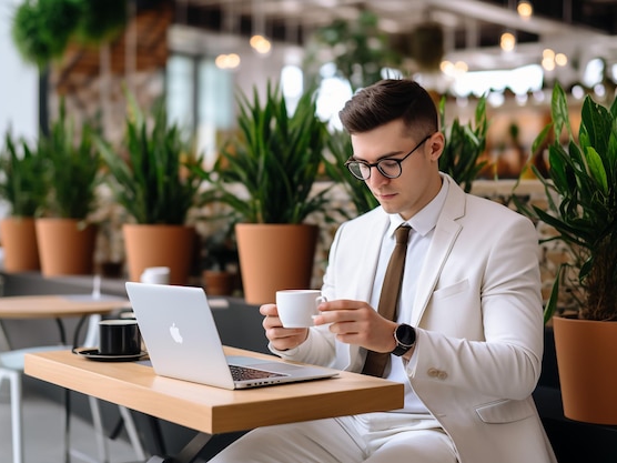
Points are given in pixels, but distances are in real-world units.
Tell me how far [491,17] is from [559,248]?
748 cm

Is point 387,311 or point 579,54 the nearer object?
point 387,311

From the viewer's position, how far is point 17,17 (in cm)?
851

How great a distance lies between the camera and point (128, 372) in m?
2.15

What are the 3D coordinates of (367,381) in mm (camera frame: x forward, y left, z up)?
(2045, -130, -327)

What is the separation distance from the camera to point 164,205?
504cm

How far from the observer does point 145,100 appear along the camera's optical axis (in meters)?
10.8

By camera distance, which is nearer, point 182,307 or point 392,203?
point 182,307

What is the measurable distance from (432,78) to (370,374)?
7720mm

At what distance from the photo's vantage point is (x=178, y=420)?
71.0 inches

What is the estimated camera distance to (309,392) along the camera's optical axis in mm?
1895

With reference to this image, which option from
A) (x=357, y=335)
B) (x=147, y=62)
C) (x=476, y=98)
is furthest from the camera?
(x=147, y=62)

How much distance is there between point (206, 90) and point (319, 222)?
7898 millimetres

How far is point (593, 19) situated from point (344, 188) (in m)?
6.87

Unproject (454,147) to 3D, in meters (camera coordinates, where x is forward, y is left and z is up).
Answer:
(3.47, -0.54, 0.31)

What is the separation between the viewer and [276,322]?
2.24 meters

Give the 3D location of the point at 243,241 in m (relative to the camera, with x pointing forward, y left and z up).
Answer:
(4.19, 0.29, -0.04)

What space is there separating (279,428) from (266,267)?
188 centimetres

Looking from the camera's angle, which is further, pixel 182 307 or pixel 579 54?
pixel 579 54

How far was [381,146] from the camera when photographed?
226cm

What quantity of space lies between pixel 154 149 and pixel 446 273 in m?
2.95

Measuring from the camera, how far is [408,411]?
2.28 meters

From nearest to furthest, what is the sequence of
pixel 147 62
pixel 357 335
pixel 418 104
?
pixel 357 335
pixel 418 104
pixel 147 62
